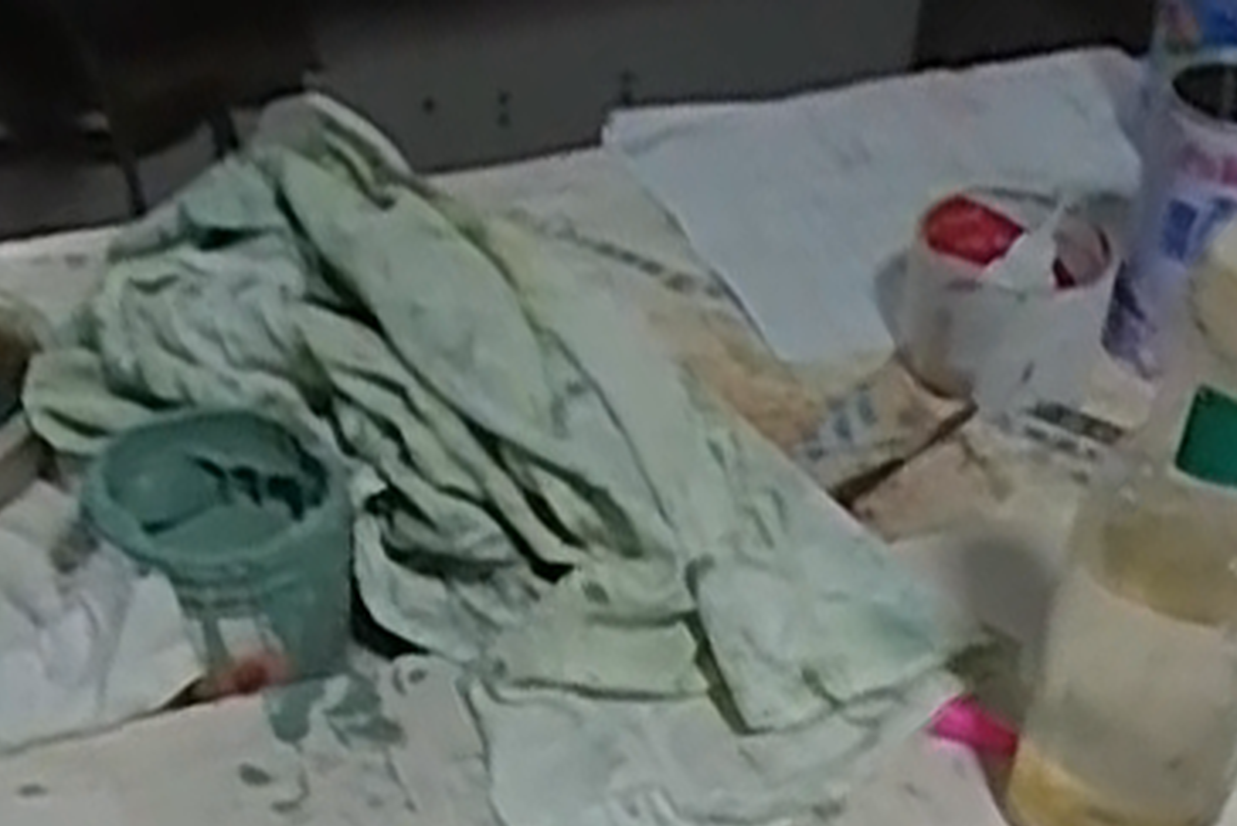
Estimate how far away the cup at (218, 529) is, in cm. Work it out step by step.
Opposite edges: (81, 504), (351, 504)
Actual size ~ 8.4 cm
Size in the image = 351 - 81 = 270 px
Focal length ~ 2040 px
Distance from the camera = focal length * actual size / size in the image = 2040 * 8.4 / 270 = 63.5 cm
